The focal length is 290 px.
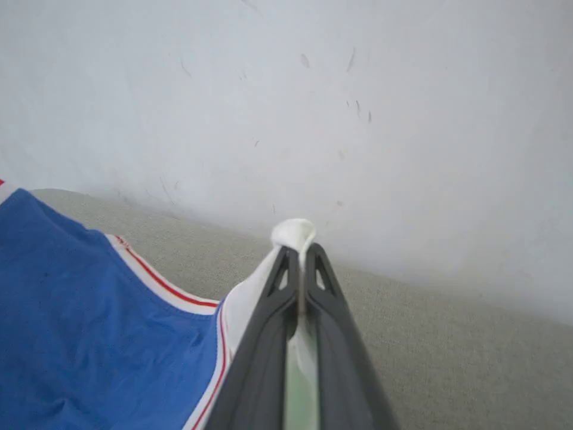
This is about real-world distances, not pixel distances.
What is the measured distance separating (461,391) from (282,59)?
440 mm

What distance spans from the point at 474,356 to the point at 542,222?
0.665 ft

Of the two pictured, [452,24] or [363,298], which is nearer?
[452,24]

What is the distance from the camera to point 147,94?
515 mm

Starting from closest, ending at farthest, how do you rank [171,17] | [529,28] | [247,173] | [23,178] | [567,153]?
[529,28]
[567,153]
[171,17]
[247,173]
[23,178]

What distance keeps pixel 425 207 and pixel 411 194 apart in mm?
29

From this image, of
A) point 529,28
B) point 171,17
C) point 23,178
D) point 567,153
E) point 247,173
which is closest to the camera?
point 529,28

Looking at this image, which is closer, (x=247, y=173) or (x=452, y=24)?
(x=452, y=24)

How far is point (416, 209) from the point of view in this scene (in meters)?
0.43

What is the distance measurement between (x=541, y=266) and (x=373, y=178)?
0.27m

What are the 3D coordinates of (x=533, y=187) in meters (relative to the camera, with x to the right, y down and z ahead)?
(0.310, -0.034, 0.348)

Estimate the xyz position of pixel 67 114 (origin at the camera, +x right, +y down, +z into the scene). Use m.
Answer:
(-0.458, -0.211, 0.632)

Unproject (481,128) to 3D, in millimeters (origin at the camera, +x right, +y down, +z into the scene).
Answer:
(233, -104, 337)

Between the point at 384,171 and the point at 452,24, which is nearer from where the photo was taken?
the point at 452,24

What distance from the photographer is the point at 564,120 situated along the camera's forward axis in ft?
0.97

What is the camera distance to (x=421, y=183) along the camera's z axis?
407 mm

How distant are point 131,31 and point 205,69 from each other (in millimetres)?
134

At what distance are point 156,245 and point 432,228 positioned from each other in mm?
421

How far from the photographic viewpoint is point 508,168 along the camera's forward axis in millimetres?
349

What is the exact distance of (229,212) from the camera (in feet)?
1.98

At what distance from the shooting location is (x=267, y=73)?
0.41 meters

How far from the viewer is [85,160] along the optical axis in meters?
0.70

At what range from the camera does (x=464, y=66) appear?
311 millimetres
